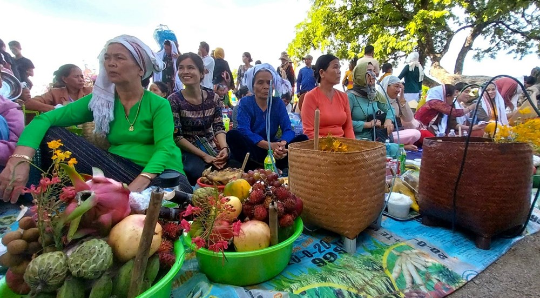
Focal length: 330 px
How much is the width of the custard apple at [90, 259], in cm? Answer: Roughly 8.6 cm.
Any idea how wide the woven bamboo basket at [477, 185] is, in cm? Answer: Best guess: 37.9 cm.
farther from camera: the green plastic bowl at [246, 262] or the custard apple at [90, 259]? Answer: Probably the green plastic bowl.
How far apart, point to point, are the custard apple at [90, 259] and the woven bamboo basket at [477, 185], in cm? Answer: It comes to 113.8 cm.
